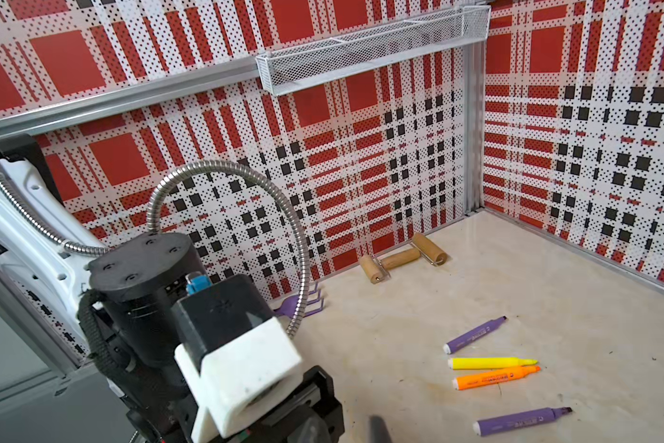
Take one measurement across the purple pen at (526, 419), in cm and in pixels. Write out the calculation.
Actual span: about 12.6 cm
Edge pixels: (474, 429), (572, 411)
Apparent span = sqrt((572 - 474)^2 + (429 - 411)^2) = 100 px
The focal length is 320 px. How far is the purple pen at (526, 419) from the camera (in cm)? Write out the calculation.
Distance = focal length * actual span / apparent span = 320 * 12.6 / 100 = 40.3 cm
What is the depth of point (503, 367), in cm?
46.9
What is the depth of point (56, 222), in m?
0.282
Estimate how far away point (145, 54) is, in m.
0.512
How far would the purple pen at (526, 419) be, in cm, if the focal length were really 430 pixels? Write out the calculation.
Distance = focal length * actual span / apparent span = 430 * 12.6 / 100 = 54.2 cm
